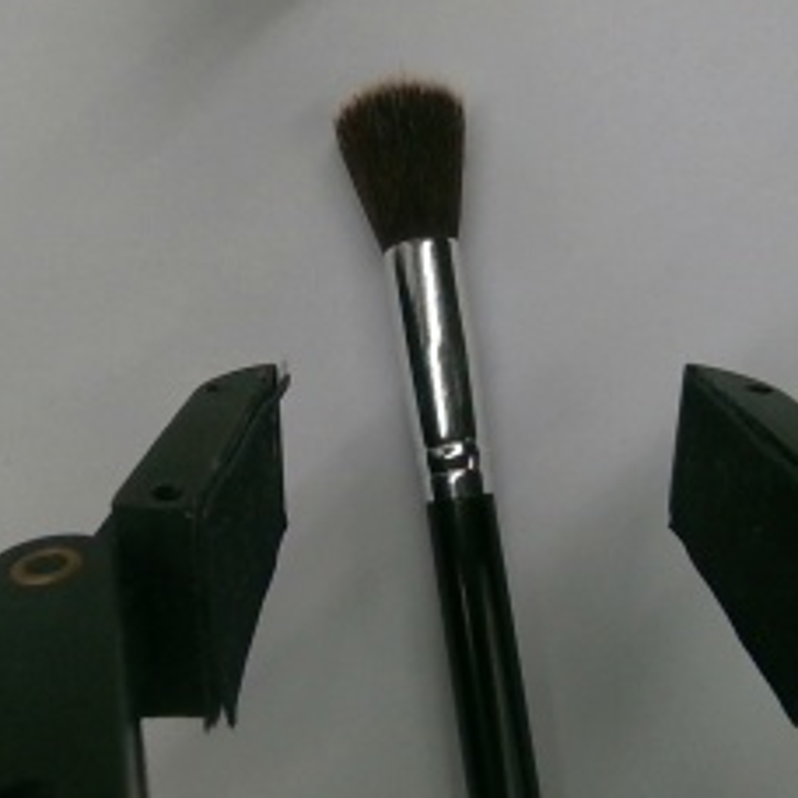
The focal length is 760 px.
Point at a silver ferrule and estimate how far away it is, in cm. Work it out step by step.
Position in the image: (421, 264)
Edge pixels: (419, 239), (456, 498)
Size in the image = √((456 − 419)² + (498 − 239)²) = 262 px
Actual size ≈ 4.5 cm
Distance = focal length × actual size / size in the image = 760 × 4.5 / 262 = 13.1 cm
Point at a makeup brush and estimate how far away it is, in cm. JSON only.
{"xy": [400, 124], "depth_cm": 13.4}
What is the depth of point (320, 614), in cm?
13.6
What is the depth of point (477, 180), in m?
0.147
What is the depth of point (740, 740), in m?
0.127
